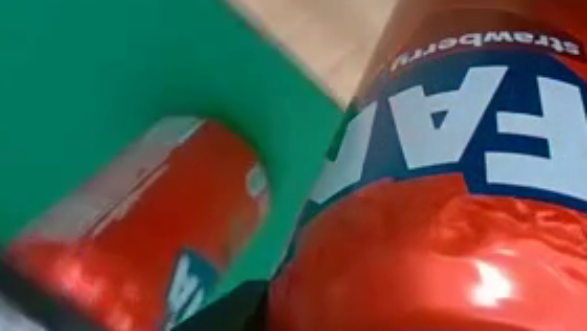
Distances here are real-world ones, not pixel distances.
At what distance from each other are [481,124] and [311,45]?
0.482 feet

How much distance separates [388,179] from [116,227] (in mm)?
164

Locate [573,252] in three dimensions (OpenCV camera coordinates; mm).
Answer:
(34, 11, 79)

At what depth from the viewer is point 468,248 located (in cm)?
8.1

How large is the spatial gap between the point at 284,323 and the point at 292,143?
216 mm

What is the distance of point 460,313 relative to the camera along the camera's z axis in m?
0.078

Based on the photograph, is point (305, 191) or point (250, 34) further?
point (305, 191)

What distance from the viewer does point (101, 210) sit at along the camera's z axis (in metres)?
0.247

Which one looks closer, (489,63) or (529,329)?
(529,329)

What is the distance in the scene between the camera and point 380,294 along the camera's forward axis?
0.269ft

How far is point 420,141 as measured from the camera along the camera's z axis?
9.8 cm

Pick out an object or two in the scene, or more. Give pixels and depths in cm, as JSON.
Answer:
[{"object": "red strawberry canned beverage", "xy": [472, 227], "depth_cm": 8.2}]

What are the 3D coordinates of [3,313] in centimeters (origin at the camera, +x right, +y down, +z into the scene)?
(-8.9, 4.7, 23.1)

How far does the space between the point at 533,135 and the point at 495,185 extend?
13 millimetres

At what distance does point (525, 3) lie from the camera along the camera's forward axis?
12.8 cm

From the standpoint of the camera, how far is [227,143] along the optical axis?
302 mm

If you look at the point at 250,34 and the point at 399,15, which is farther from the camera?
the point at 250,34

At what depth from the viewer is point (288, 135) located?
1.002 ft
